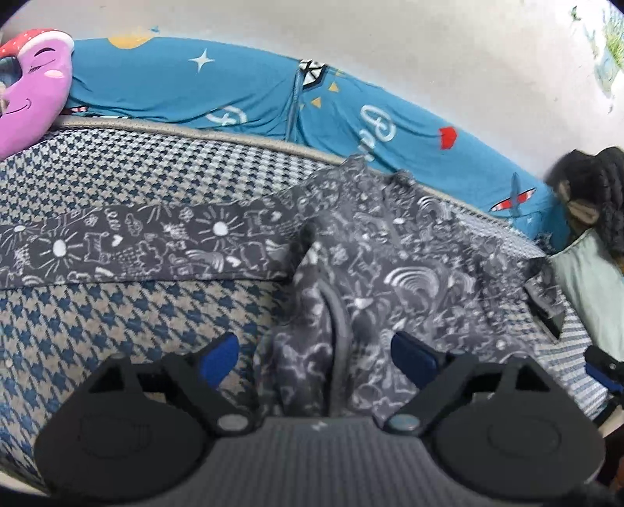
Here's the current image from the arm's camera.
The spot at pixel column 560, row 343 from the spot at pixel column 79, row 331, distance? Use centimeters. 66.9 cm
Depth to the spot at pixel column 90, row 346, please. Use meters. 0.164 m
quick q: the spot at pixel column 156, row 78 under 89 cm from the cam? Yes
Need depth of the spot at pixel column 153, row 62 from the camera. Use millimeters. 364 mm
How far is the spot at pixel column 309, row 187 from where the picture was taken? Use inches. 13.8 in
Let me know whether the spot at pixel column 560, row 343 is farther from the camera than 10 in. Yes
